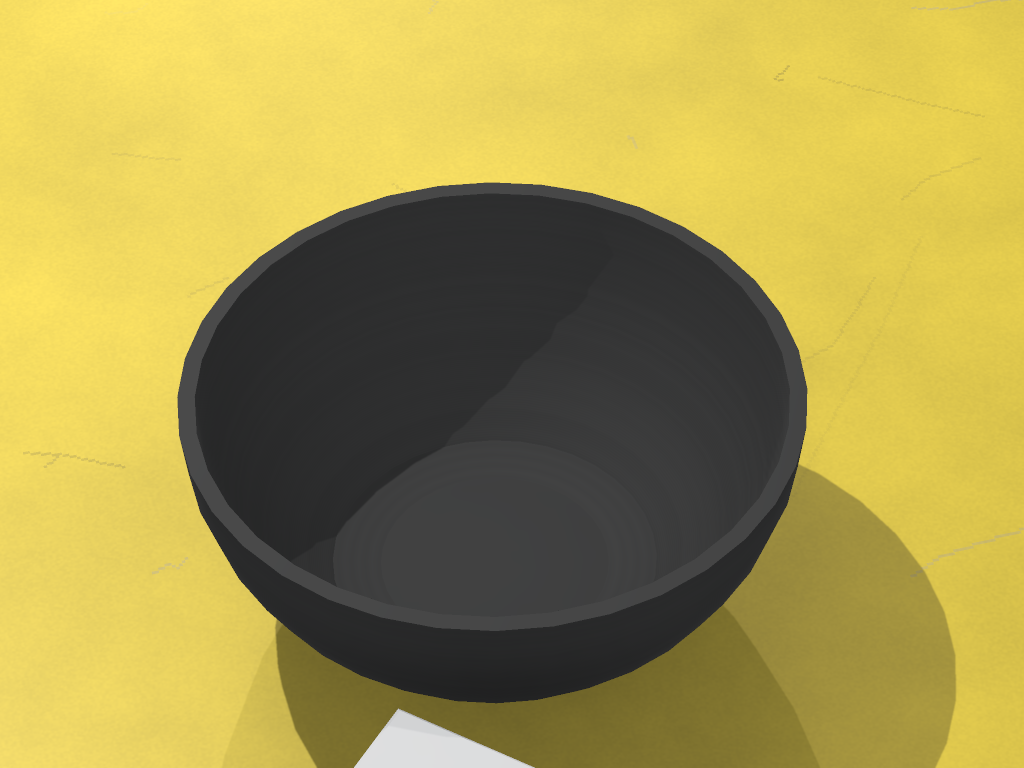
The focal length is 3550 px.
i need the depth for the bowl seen at [492, 436]
Round it. Reply in plain English.
=> Maybe 66 cm.
How far is the spot at [485, 302] located from the spot at [256, 345]? Round it. Reply in plain English.
=> approx 5 cm
Between the bowl seen at [492, 436] and the spot at [361, 743], what's the distance? Round it. Reply in plain English.
=> Approximately 7 cm.
